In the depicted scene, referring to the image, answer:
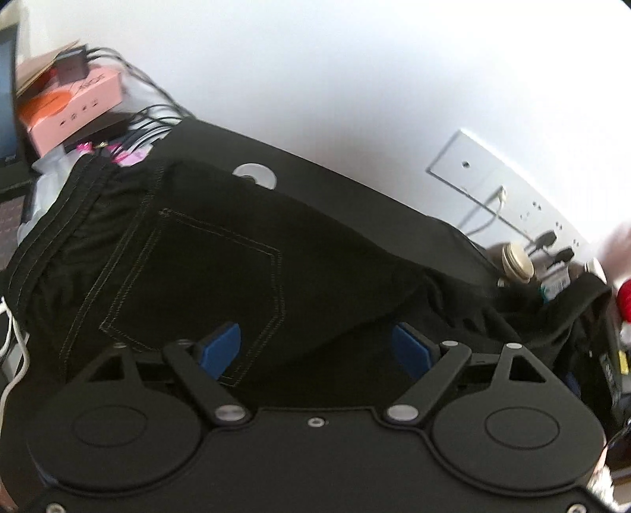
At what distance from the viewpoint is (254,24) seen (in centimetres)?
30.9

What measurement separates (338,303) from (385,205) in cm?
20.6

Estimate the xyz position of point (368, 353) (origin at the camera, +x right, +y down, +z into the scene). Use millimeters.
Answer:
(55, 103, 310)

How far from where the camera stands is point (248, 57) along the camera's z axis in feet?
1.15

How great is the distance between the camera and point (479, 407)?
5.6 centimetres

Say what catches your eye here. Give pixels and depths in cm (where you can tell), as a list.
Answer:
- white drawstring (25, 362)
- jar lid (516, 260): 48.3 cm
- pink box (70, 106)
- stitched back pocket (189, 276): 26.8 cm
- elastic waistband (51, 220)
- wall socket (493, 188): 42.6 cm

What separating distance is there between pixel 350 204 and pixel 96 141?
1.383 ft

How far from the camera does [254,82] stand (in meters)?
0.38

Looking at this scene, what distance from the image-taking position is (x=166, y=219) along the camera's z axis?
0.877ft

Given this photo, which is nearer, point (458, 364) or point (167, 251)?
point (458, 364)

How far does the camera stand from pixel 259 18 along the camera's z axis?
0.988 feet

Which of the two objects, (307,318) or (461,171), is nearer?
(307,318)

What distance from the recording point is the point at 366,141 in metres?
0.42

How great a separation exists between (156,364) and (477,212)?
0.53 m

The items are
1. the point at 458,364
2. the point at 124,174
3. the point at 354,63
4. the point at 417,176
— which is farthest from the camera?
the point at 417,176

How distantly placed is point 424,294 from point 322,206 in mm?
183

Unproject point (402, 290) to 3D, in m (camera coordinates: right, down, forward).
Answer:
(0.106, 0.039, 0.360)

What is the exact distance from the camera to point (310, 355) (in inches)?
11.35
